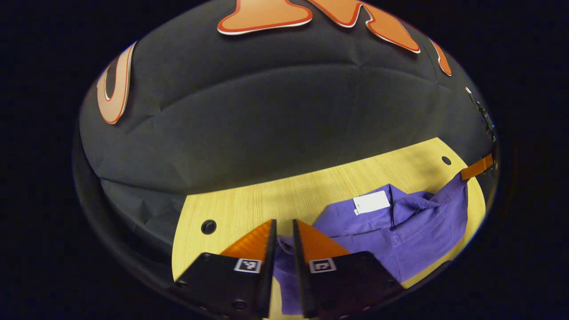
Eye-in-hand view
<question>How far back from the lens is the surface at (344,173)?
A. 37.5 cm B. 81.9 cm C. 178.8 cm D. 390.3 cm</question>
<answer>A.</answer>
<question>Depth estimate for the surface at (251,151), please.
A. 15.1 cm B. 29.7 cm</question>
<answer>B.</answer>
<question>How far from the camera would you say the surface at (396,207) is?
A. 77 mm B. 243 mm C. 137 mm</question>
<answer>B.</answer>
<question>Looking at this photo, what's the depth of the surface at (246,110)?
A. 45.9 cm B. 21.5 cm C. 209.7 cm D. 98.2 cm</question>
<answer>B.</answer>
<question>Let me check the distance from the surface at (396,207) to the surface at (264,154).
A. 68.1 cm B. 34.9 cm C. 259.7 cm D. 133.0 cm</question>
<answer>B.</answer>
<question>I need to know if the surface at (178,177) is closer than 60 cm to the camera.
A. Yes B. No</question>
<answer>A.</answer>
